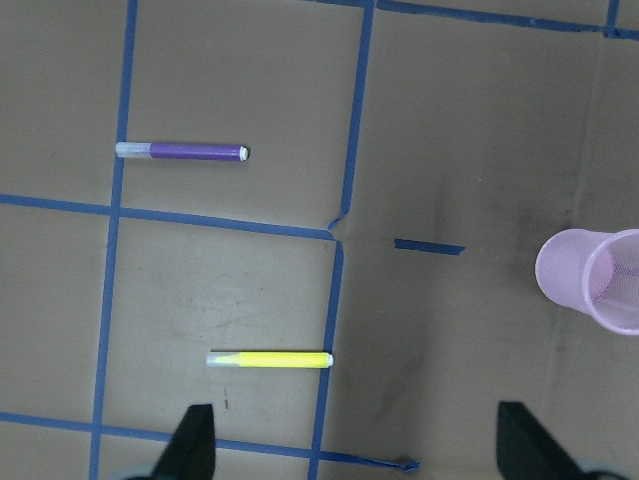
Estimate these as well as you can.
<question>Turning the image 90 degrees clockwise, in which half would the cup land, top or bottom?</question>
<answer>Bottom</answer>
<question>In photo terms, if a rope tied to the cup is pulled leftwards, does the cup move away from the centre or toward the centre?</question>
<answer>Toward the centre</answer>
